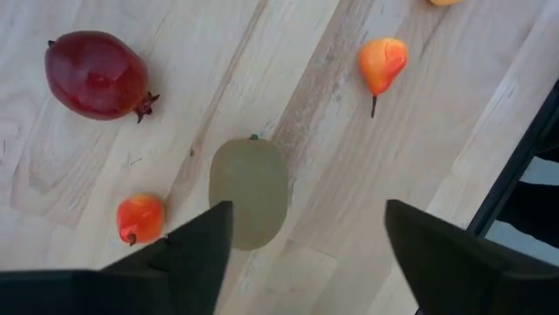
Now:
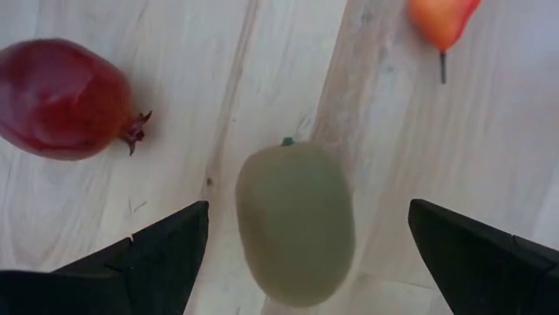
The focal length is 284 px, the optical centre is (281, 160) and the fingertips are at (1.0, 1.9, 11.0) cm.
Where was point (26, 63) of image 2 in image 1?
[83, 49]
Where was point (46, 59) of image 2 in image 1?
[98, 49]
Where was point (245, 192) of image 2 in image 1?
[218, 165]
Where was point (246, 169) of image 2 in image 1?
[221, 151]
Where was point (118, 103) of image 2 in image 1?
[140, 88]
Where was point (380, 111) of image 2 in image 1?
[326, 127]
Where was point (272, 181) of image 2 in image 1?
[237, 163]
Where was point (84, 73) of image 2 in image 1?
[122, 64]
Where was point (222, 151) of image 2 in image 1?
[205, 133]
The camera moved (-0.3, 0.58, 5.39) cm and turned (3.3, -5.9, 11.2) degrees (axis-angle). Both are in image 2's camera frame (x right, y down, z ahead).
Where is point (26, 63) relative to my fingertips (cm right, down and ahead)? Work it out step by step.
Same point in image 1: (83, 49)
Lens distortion: small
Corrected for the turn = (83, 49) rotated by (-3.3, 5.9, -11.2) degrees = (112, 108)
Shift in x = 112 - 26 = 86 px
Pixels from centre = 112 - 281 = -169 px
Depth = (focal length · move right - pixels from centre · move ahead) / shift = (284 · (-0.3) - (-169) · 5.39) / 86 = (-85.2 - (-910.91)) / 86 = 825.71 / 86 = 9.6 cm
Right of the camera = (x - centre x) · depth / focal length = (26 - 281) · 9.6 / 284 = -8.6 cm
Down from the camera = (y - centre y) · depth / focal length = (63 - 160) · 9.6 / 284 = -3.3 cm
From the fingertips = (right, down, depth) - fingertips = (-8.6, -3.3, 9.6) - (1.0, 1.9, 11.0) = (-9.6, -5.2, -1.4) cm
Would closing now pinch that exact spot? no
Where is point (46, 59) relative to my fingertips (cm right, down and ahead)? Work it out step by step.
Same point in image 1: (98, 49)
Lens distortion: small
Corrected for the turn = (98, 49) rotated by (-3.3, 5.9, -11.2) degrees = (125, 105)
Shift in x = 125 - 46 = 79 px
Pixels from centre = 125 - 281 = -156 px
Depth = (focal length · move right - pixels from centre · move ahead) / shift = (284 · (-0.3) - (-156) · 5.39) / 79 = (-85.2 - (-840.84)) / 79 = 755.64 / 79 = 9.6 cm
Right of the camera = (x - centre x) · depth / focal length = (46 - 281) · 9.6 / 284 = -7.9 cm
Down from the camera = (y - centre y) · depth / focal length = (59 - 160) · 9.6 / 284 = -3.4 cm
From the fingertips = (right, down, depth) - fingertips = (-7.9, -3.4, 9.6) - (1.0, 1.9, 11.0) = (-8.9, -5.3, -1.4) cm
Would closing now pinch that exact spot? no
